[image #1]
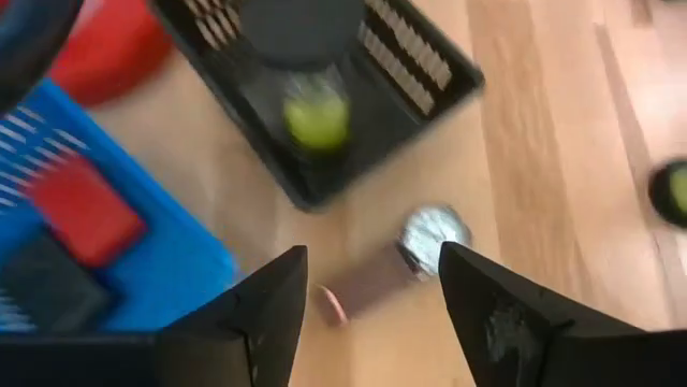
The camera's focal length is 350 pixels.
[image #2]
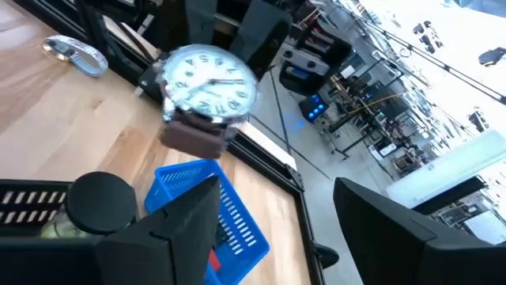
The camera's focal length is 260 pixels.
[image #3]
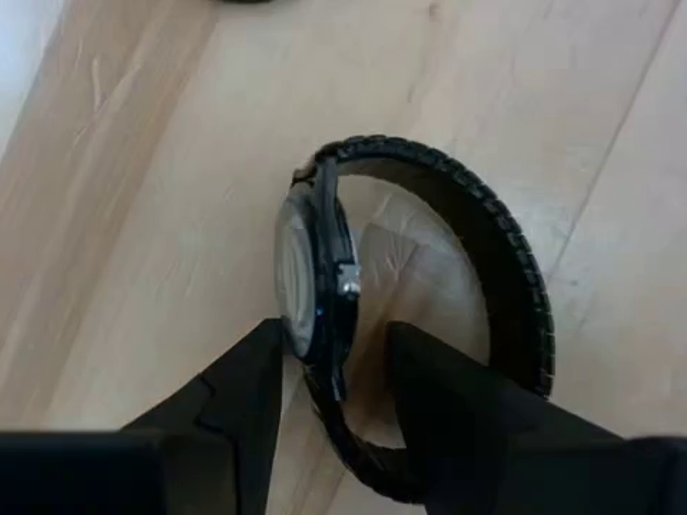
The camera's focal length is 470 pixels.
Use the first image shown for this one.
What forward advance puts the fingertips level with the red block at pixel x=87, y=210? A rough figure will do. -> 79 mm
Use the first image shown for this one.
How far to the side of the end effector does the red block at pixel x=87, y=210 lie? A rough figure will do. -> left by 153 mm
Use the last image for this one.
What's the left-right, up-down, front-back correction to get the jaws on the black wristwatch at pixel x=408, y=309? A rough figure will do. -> right by 16 mm; up by 8 mm; forward by 0 mm
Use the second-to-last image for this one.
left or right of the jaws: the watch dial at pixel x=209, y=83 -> left
